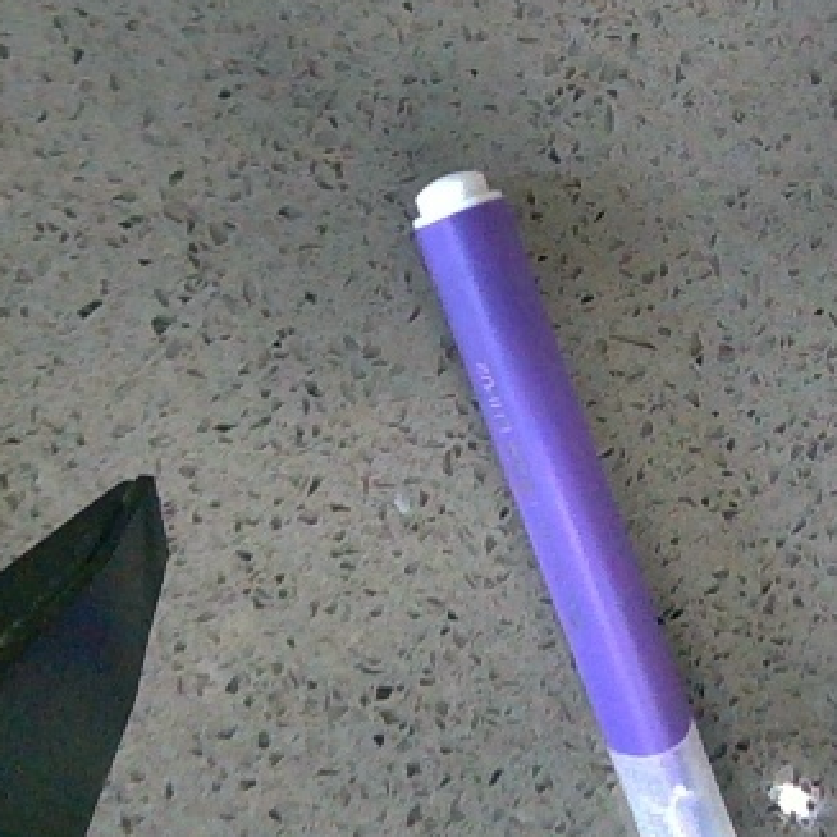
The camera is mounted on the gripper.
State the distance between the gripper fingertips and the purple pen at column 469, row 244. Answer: The gap from the gripper tips to the purple pen at column 469, row 244 is around 6.6 centimetres.
